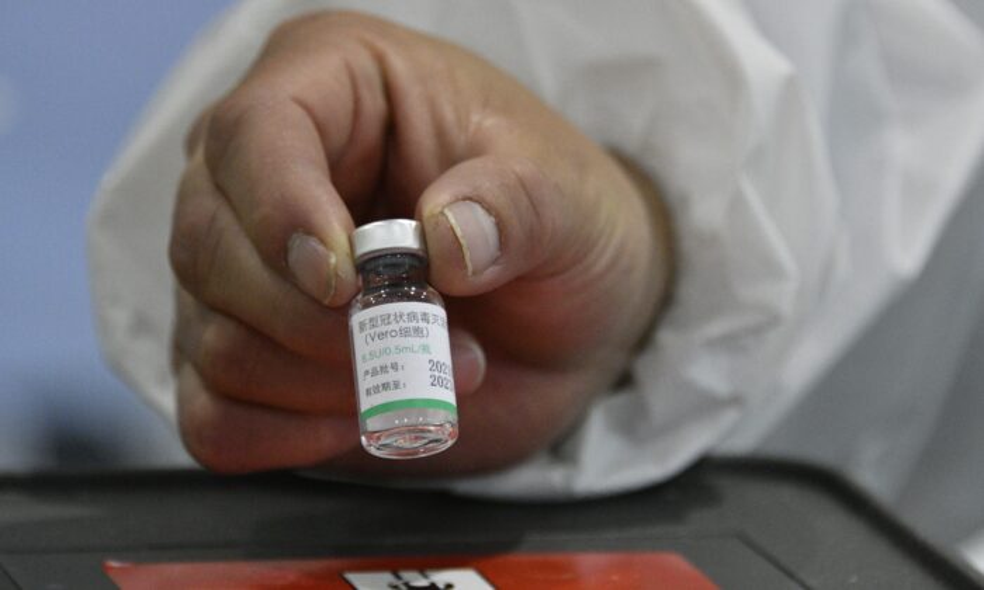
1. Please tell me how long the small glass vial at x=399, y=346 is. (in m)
Best guess, 0.037 m.
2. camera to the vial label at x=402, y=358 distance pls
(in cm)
The camera is 32.8 cm from the vial label at x=402, y=358.
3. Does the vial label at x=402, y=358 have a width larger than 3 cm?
No.
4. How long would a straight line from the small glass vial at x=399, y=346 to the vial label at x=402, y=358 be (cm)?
Straight line: 0.2 cm.
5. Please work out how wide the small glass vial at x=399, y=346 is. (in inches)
Something like 0.6 in.
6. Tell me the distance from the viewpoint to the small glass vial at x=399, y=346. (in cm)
Its depth is about 32.9 cm.
